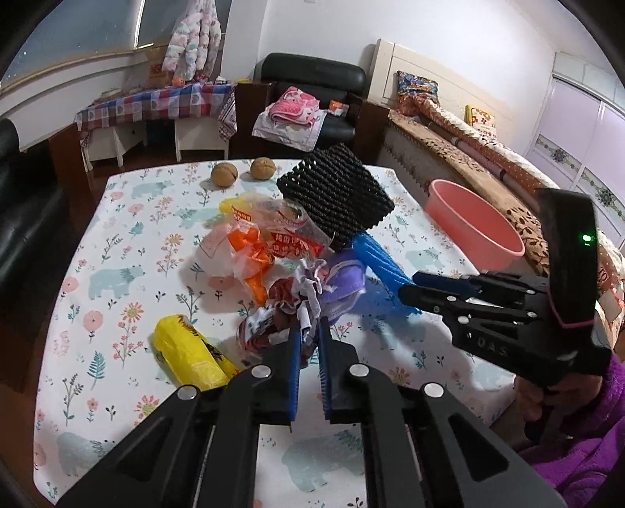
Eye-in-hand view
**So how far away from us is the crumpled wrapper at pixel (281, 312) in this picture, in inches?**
The depth is 5.3in.

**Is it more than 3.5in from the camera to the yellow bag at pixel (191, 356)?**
yes

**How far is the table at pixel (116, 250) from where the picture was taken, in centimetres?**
The table at pixel (116, 250) sits about 19.8cm away.

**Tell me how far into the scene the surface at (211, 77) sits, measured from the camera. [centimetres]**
That's 137.1cm.

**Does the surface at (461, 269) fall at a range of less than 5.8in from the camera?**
no

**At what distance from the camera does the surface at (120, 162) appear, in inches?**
That's 49.0in.

